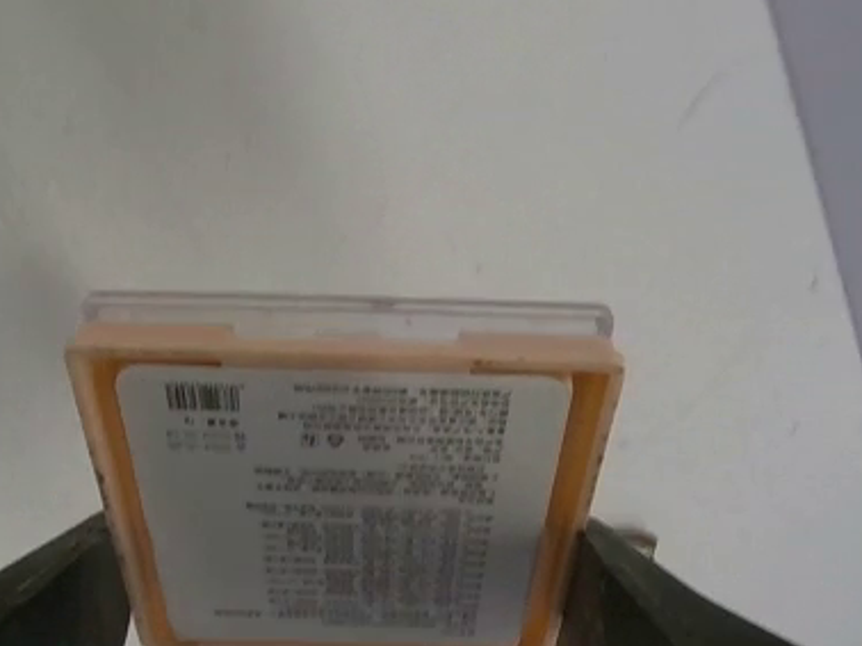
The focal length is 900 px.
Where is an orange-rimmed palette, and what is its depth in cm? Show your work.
Location: (343, 489)
Opposite edges: (98, 477), (593, 487)
Span in pixels = √((593 - 98)² + (487 - 477)²) = 495 px
Real span ≈ 6.8 cm
Depth = focal length × real span / span in pixels = 900 × 6.8 / 495 = 12.4 cm
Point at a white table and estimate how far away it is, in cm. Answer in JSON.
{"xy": [1, 144], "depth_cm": 28.2}
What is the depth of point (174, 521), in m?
0.127
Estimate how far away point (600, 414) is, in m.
0.118
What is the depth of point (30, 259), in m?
0.292
